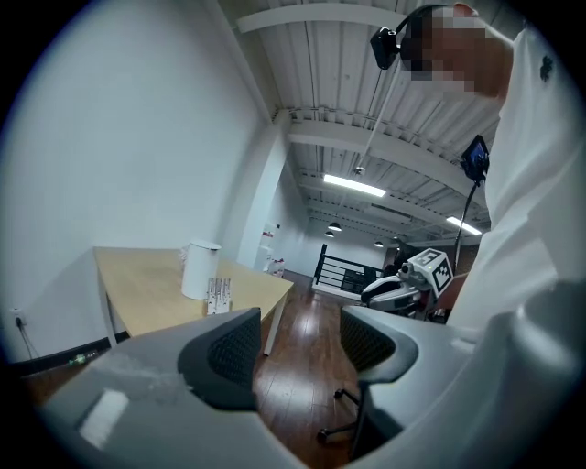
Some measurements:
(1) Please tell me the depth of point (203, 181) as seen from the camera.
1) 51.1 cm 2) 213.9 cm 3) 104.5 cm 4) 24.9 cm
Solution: 3) 104.5 cm
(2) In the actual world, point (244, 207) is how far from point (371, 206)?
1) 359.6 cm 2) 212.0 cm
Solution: 1) 359.6 cm
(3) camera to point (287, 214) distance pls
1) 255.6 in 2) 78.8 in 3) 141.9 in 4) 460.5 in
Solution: 3) 141.9 in
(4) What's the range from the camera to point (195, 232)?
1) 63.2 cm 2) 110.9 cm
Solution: 2) 110.9 cm
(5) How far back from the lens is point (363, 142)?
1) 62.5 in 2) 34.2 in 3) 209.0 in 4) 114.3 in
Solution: 1) 62.5 in
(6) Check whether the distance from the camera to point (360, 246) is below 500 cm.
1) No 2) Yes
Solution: 2) Yes
